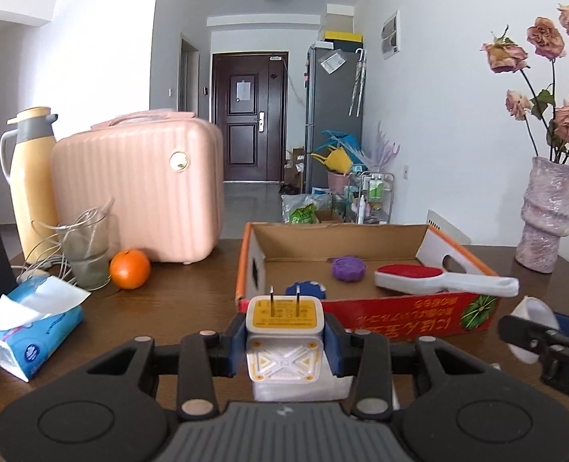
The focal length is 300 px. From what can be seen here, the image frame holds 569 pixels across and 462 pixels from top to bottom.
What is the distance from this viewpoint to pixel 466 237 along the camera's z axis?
3.628 ft

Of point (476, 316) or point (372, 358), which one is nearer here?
point (372, 358)

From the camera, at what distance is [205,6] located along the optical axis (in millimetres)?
3105

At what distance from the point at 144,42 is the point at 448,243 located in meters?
2.79

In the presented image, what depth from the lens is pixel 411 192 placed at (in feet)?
5.57

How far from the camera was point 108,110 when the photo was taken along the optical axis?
2.26 m

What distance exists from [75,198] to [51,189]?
0.09 meters

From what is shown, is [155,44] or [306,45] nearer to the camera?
[155,44]

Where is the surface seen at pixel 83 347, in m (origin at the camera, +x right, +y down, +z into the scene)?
(-0.239, 0.133, 0.275)

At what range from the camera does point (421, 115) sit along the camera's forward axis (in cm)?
152.6

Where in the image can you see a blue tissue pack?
(27, 331)

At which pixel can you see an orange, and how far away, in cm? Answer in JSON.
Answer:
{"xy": [130, 269], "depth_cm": 38.5}

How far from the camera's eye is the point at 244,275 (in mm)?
319

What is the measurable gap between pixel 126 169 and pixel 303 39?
4.51m

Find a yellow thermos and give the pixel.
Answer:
[31,179]

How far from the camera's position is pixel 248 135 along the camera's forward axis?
4.48 metres

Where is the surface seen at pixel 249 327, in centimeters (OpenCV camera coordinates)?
(-1.4, 4.0, 11.9)

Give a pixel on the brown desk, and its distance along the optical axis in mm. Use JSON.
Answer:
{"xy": [191, 283], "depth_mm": 425}

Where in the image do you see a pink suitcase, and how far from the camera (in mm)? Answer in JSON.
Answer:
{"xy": [140, 187], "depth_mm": 415}

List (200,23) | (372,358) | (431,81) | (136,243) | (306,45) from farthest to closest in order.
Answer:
(306,45)
(200,23)
(431,81)
(136,243)
(372,358)

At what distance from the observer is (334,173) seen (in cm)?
264.4

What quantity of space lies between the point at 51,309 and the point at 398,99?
2161 mm
